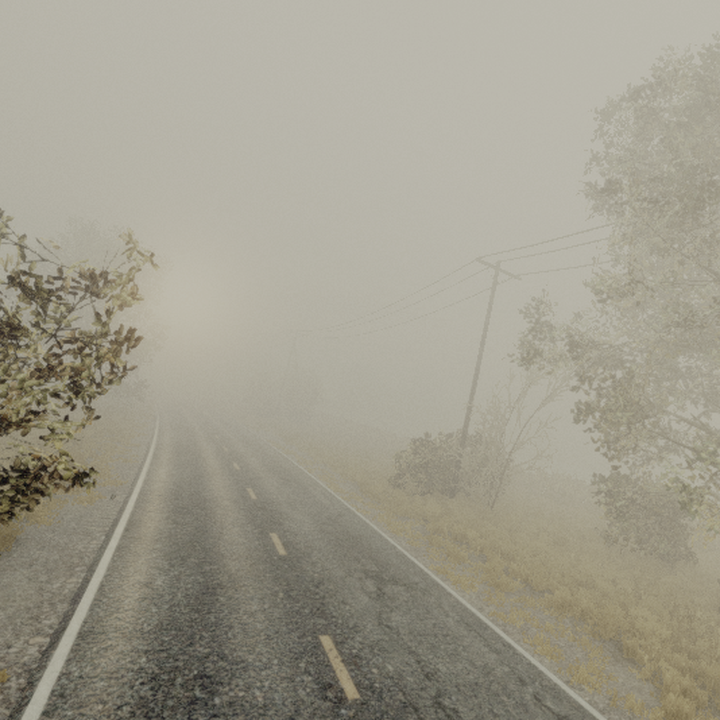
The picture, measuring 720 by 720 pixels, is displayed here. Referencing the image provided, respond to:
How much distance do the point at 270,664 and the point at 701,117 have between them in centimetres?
1415

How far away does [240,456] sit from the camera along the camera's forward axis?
23090 mm

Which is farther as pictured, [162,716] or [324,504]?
[324,504]

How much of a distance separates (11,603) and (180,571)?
257 cm

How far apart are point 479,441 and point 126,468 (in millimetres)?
16349

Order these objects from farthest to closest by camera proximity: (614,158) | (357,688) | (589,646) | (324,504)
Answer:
1. (324,504)
2. (614,158)
3. (589,646)
4. (357,688)

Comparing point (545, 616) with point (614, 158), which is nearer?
point (545, 616)

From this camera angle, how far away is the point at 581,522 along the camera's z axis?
19056 mm

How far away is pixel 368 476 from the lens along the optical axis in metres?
22.4

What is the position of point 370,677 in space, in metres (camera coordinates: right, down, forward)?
(0.16, 4.60, 5.99)

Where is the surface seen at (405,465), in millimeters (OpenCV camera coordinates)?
(2240, 5236, 20597)

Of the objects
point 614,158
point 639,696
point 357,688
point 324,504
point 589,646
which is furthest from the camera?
point 324,504

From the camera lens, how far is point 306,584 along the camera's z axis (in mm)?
8738

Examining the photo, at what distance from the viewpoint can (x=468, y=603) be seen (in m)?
9.21

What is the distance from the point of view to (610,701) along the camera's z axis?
6415mm

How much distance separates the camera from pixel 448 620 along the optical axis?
8130 millimetres

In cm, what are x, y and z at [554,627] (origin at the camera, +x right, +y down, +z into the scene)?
(418, 576, 872)

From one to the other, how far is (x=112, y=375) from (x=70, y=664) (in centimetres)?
384

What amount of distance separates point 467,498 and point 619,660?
13.4 meters
